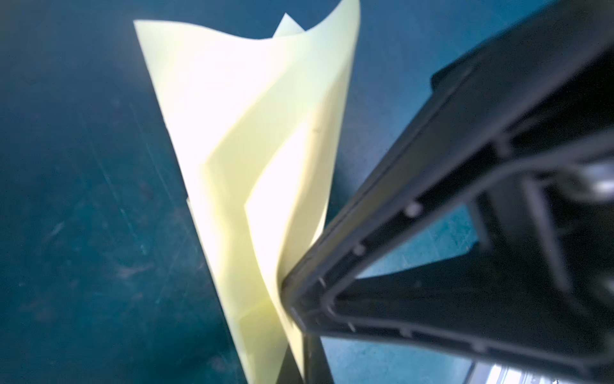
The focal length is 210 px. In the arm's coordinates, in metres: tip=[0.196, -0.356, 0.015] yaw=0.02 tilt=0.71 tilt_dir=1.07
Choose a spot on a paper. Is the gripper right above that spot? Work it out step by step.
Paper: pixel (252, 98)
Going straight down, the gripper lands at: (295, 316)
Error right in the picture ≈ -0.024 m
Error up in the picture ≈ 0.093 m
Picture right, in the arm's axes = (cos(yaw), sin(yaw)) = (cos(0.02), sin(0.02)) = (1.000, 0.020)
Picture up, in the arm's axes = (-sin(yaw), cos(yaw)) = (-0.020, 1.000)
Move = error right × picture right + error up × picture up = -0.024 × (1.000, 0.020) + 0.093 × (-0.020, 1.000) = (-0.026, 0.093) m
Goal = tip + move = (0.196, -0.356) + (-0.026, 0.093) = (0.170, -0.263) m
Length of the move = √((-0.026)² + 0.093²) = 0.097 m
Lined up (within 0.02 m)? 0.097 ≥ 0.02, so no
